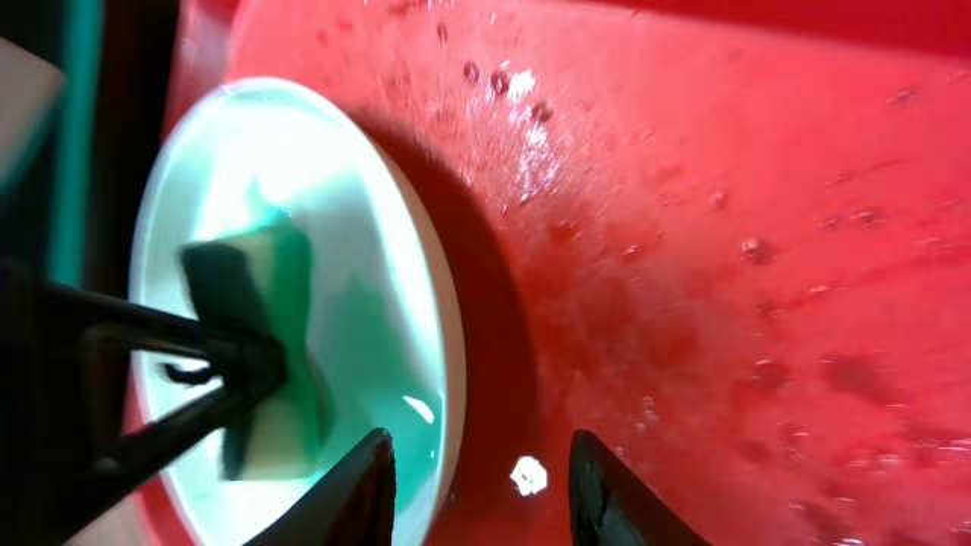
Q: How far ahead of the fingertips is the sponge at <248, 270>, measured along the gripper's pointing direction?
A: 7.8 centimetres.
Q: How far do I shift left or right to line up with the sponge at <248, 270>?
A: 7.9 centimetres to the left.
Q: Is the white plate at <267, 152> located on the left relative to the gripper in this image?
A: Yes.
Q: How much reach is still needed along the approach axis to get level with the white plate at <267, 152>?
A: 10.5 centimetres.
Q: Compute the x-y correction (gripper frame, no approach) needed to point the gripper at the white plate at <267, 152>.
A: 7.7 centimetres to the left, 3.7 centimetres up.
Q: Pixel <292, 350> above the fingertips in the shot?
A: Yes.
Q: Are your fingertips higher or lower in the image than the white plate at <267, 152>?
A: Lower.
